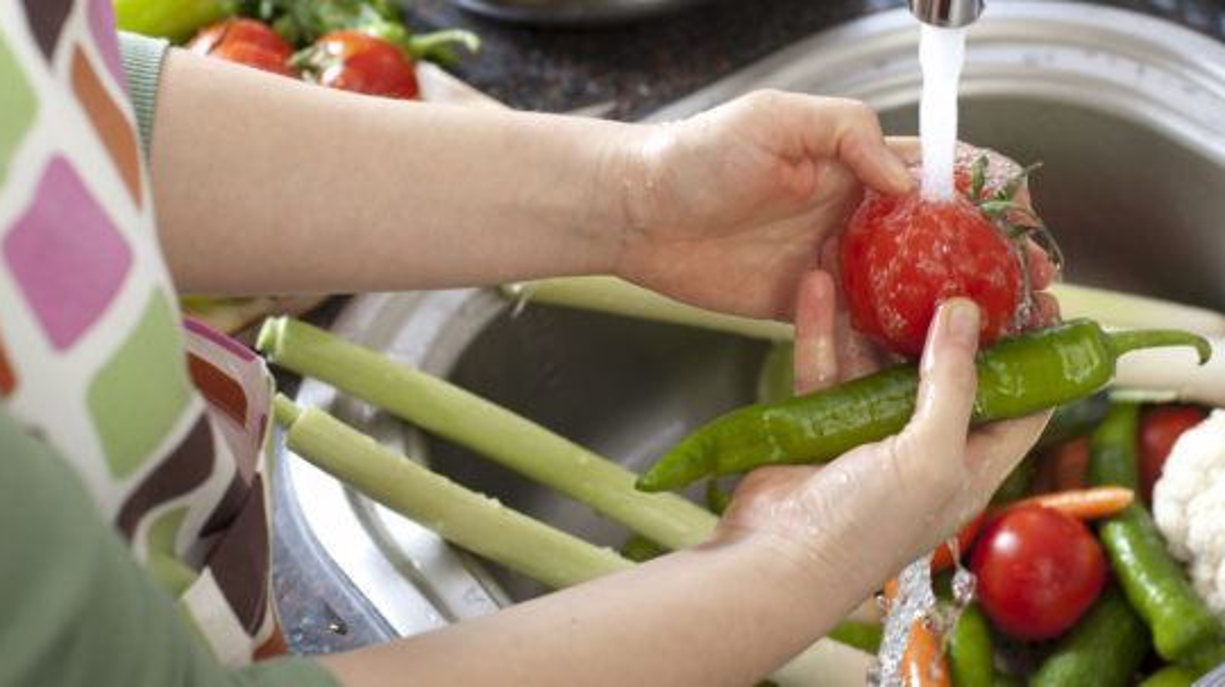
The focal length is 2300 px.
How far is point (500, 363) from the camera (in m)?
1.009
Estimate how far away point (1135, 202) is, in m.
1.043
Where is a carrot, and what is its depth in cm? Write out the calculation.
Position in the image: (1074, 502)
Edge pixels: (985, 513), (1133, 497)
Apparent size = sqrt((1133 - 985)^2 + (513 - 497)^2) = 149 px
Physical size: about 6.0 cm
Distance = focal length * physical size / apparent size = 2300 * 6.0 / 149 = 92.6 cm
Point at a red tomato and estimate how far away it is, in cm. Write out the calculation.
Position in the image: (928, 268)
Edge pixels: (838, 250), (1026, 289)
Apparent size = sqrt((1026 - 838)^2 + (289 - 250)^2) = 192 px
Physical size: about 6.8 cm
Distance = focal length * physical size / apparent size = 2300 * 6.8 / 192 = 81.5 cm
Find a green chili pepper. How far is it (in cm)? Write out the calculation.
Position in the image: (897, 393)
Edge pixels: (638, 479), (1201, 338)
Apparent size = sqrt((1201 - 638)^2 + (479 - 338)^2) = 580 px
Physical size: about 20.7 cm
Distance = focal length * physical size / apparent size = 2300 * 20.7 / 580 = 82.1 cm
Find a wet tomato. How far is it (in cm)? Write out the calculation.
Position in the image: (1037, 572)
Edge pixels: (1015, 635), (1058, 511)
Apparent size = sqrt((1058 - 1015)^2 + (635 - 511)^2) = 131 px
Physical size: about 5.3 cm
Distance = focal length * physical size / apparent size = 2300 * 5.3 / 131 = 93.1 cm
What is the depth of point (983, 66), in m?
1.049
